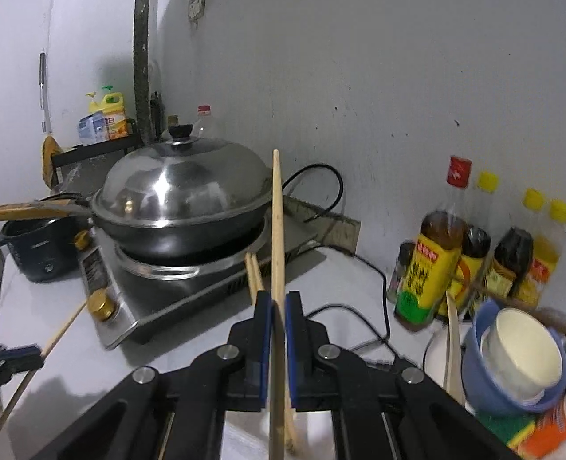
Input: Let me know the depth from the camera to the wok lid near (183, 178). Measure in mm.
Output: 341 mm
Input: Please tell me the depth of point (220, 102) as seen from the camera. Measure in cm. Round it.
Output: 70 cm
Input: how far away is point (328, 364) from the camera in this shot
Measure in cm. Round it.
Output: 8 cm
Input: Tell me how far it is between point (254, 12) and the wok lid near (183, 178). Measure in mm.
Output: 491 mm
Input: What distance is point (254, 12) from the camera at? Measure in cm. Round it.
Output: 50 cm
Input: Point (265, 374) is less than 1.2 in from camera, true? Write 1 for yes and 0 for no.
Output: 0
